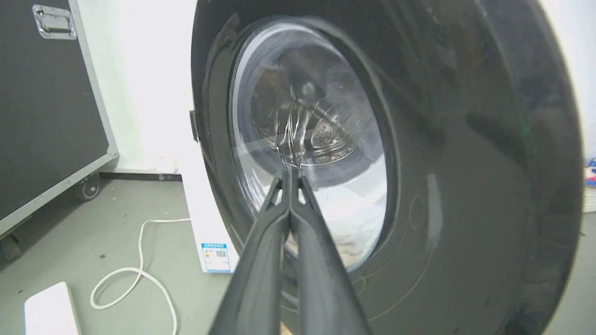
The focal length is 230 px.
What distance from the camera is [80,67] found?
878 mm

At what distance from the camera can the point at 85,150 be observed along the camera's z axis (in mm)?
928

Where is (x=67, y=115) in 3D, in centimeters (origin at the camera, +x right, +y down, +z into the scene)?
(-88.6, -18.4, 83.9)

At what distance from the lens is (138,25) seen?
865 mm

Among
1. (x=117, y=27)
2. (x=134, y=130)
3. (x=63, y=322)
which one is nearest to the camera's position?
(x=63, y=322)

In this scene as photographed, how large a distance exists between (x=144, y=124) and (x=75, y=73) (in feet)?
1.019

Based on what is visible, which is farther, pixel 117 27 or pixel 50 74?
pixel 117 27

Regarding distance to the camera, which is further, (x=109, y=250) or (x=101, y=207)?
(x=101, y=207)

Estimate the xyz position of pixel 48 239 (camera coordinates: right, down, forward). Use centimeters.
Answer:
(-91.7, 28.6, 78.9)

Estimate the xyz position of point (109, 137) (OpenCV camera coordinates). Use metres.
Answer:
(-0.882, -0.119, 1.050)

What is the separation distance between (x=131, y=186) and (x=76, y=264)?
0.490m

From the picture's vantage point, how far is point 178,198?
103.1cm

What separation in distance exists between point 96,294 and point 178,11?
2.497 feet

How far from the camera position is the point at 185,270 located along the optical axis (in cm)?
68.5

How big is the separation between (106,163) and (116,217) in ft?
0.969

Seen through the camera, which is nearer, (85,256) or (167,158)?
(85,256)

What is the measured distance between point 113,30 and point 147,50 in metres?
0.150

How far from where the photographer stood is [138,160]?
1.125m

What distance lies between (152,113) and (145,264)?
0.653 m

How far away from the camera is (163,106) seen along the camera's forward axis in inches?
39.60

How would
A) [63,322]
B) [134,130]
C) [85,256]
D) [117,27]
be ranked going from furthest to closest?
1. [134,130]
2. [117,27]
3. [85,256]
4. [63,322]

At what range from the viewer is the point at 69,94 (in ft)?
2.751

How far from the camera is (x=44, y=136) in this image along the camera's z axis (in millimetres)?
756
